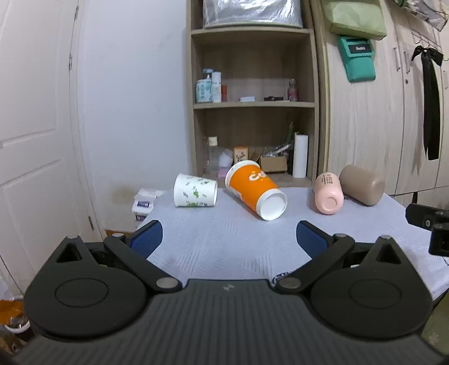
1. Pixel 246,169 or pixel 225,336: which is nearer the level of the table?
pixel 246,169
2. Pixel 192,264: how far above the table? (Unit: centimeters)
approximately 0.0 centimeters
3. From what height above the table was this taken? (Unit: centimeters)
approximately 20.2 centimeters
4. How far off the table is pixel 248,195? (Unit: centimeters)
approximately 3.8 centimeters
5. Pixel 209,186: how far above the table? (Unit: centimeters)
approximately 5.0 centimeters
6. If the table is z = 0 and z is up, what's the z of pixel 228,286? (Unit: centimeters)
approximately 15.1 centimeters
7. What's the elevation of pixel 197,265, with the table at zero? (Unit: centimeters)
approximately 0.0 centimeters
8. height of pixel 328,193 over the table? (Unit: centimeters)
approximately 4.8 centimeters
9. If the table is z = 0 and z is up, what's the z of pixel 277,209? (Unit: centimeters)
approximately 1.8 centimeters
